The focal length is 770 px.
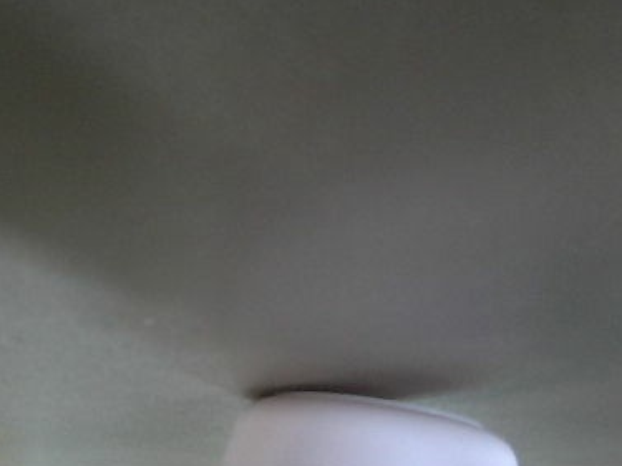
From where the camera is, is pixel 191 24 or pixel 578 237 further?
pixel 578 237

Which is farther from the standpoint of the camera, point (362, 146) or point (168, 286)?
point (168, 286)

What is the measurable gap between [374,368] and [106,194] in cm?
7.9

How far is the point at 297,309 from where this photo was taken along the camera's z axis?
9.4cm

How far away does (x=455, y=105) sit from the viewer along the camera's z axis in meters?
0.051

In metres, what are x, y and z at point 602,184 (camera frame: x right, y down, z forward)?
(0.023, -0.004, 0.063)

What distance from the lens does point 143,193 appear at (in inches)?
2.39

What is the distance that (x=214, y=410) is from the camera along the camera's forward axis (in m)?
0.175

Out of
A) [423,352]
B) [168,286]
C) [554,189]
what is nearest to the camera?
[554,189]

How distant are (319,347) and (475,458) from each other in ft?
0.145

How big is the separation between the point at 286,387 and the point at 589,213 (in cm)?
8.9

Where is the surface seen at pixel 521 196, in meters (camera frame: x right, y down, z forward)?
(0.017, -0.003, 0.064)

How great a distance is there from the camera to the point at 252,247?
2.88 inches

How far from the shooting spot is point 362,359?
0.404 feet

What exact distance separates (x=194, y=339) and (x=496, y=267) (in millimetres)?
46

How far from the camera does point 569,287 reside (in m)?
0.089

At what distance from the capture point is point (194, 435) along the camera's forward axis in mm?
222

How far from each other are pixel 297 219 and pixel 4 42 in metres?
0.031

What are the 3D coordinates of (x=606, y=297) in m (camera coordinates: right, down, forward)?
(0.035, 0.008, 0.093)

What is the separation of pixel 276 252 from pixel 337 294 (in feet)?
0.054

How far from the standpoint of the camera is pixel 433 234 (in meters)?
0.071

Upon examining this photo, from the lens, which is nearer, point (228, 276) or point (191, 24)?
point (191, 24)

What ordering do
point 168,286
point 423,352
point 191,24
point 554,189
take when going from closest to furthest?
point 191,24, point 554,189, point 168,286, point 423,352
